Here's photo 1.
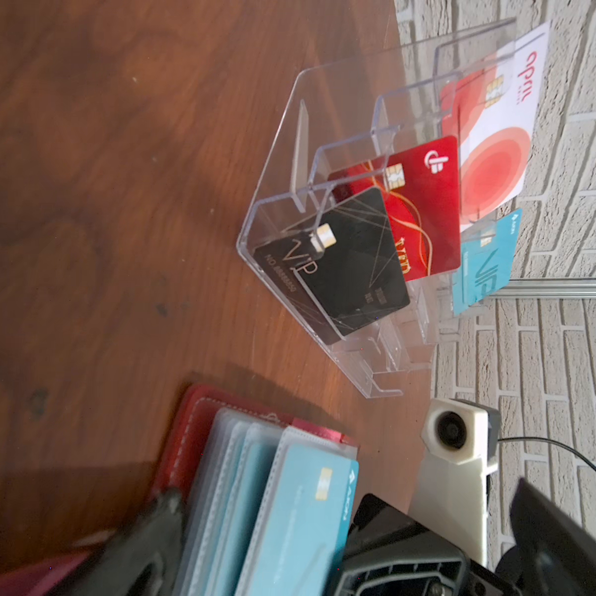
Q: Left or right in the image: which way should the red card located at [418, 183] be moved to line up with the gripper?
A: Left.
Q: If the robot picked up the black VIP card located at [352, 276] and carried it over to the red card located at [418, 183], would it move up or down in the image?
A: Up.
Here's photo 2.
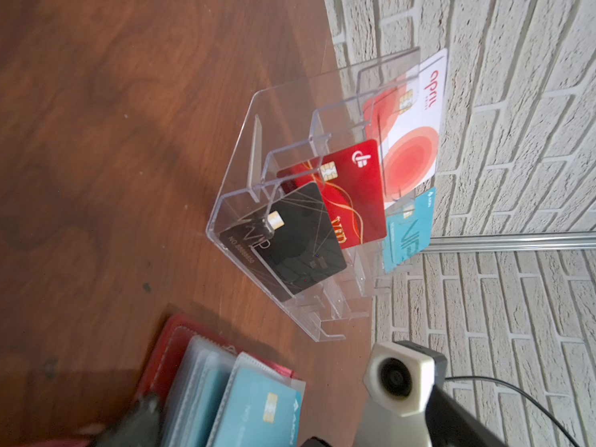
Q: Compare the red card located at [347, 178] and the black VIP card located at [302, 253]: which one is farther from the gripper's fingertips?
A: The red card.
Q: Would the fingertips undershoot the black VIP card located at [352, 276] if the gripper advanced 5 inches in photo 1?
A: No.
